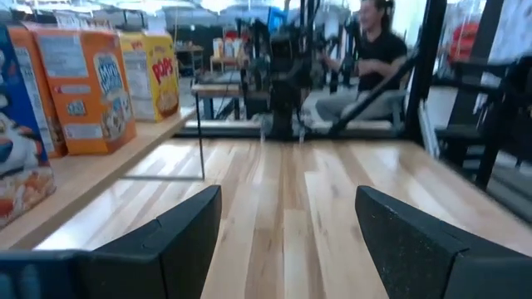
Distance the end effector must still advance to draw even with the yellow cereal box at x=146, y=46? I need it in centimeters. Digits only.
29.2
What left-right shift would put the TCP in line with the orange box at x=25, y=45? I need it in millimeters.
left by 223
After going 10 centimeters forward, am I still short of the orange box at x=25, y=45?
Yes
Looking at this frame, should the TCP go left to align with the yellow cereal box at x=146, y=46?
Yes
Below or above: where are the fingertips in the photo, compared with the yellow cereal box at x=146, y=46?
Below
